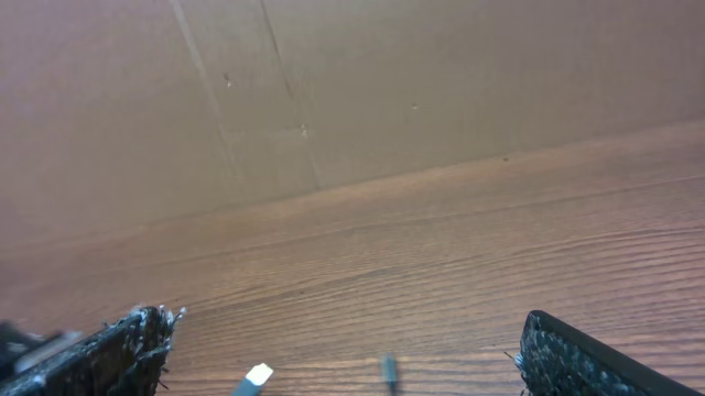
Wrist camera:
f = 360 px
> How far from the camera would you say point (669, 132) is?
Close to 50.7 centimeters.
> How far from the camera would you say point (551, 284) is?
Close to 32.3 centimeters.
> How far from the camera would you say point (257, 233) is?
Close to 56.8 centimeters.
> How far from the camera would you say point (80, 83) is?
Close to 62.4 centimeters.
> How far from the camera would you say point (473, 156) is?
Close to 59.7 centimeters.
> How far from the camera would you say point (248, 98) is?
Close to 60.1 centimeters.
